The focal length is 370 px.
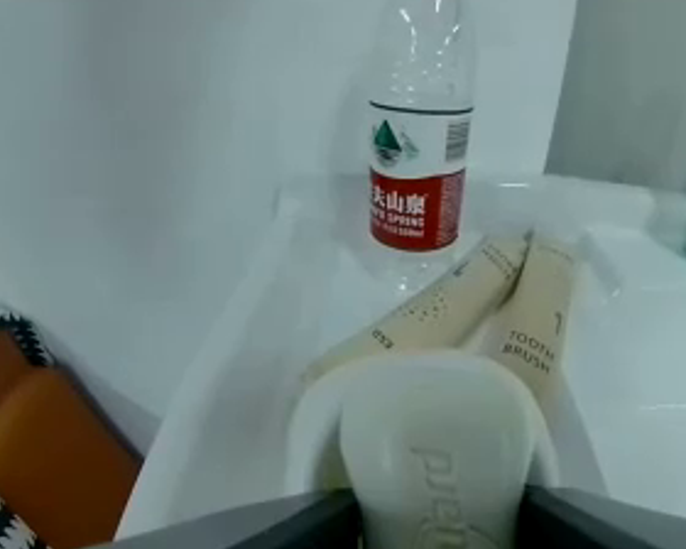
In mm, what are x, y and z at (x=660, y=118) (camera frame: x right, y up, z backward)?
(454, 253, -407)

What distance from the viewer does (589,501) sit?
0.060 m

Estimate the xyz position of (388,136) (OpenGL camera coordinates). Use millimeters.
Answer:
(26, 86, -225)

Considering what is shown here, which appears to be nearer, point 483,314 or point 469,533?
point 469,533

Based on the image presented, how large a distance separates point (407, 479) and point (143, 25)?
1.457ft

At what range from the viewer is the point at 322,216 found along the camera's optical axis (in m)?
0.368

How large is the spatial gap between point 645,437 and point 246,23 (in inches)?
21.28

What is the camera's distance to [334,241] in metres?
0.344

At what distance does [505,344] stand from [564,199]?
0.207 m

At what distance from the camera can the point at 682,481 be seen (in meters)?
0.214

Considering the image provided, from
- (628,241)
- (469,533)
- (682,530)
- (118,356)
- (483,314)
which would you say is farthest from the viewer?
(118,356)

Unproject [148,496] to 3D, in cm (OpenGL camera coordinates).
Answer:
(-9.8, -10.1, -15.6)

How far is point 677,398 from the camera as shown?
25.9 centimetres

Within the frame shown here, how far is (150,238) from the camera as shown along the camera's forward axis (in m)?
0.472

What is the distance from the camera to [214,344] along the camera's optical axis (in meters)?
0.235

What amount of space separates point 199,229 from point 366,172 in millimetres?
216

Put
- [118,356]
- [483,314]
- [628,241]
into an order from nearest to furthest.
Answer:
[483,314]
[628,241]
[118,356]

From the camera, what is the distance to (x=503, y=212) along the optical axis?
333mm

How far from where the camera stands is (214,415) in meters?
0.193

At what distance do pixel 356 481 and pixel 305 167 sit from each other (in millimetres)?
347

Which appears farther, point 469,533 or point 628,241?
point 628,241

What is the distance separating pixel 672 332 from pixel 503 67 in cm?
29.1
